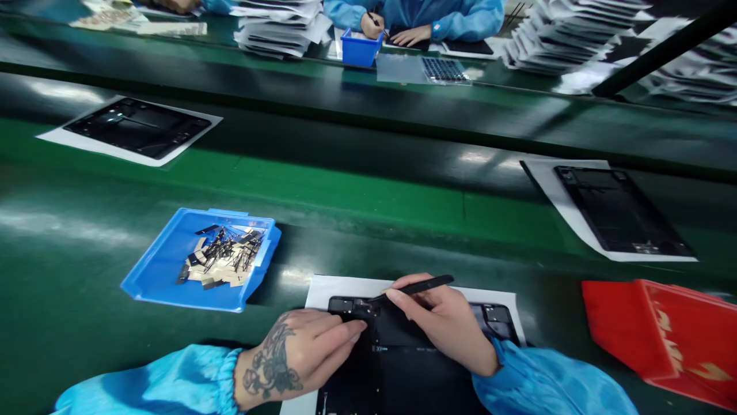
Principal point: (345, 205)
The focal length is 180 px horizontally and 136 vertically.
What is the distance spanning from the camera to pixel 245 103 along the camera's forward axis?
1.408ft

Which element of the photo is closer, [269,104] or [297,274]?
[297,274]

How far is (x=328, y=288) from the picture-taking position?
0.811 feet

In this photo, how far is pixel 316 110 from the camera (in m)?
0.426

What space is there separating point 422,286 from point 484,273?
147 mm

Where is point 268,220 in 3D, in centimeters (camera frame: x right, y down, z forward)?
(-9.7, 2.5, 22.9)

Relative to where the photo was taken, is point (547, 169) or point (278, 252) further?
point (547, 169)

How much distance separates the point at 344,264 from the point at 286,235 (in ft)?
0.351

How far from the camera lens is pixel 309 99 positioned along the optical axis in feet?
2.078

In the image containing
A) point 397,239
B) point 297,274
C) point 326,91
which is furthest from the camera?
point 326,91

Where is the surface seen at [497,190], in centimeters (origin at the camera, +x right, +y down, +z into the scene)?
(31.2, -4.2, 37.4)

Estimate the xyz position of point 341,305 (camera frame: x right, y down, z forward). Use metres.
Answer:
(-0.006, 0.170, 0.236)

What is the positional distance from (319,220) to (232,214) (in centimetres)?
12.3

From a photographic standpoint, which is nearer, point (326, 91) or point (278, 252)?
point (278, 252)

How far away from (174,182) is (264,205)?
17.9 centimetres

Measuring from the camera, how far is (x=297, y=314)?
7.98 inches

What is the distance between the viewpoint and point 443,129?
1.462 feet

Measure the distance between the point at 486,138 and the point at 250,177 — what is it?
1.830 ft

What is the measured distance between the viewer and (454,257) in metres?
0.283

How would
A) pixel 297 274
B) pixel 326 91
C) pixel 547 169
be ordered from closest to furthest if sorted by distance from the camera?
pixel 297 274 → pixel 547 169 → pixel 326 91

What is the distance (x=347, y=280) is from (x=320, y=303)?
49 mm

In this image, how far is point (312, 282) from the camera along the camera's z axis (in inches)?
9.94

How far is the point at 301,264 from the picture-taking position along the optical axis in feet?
0.874
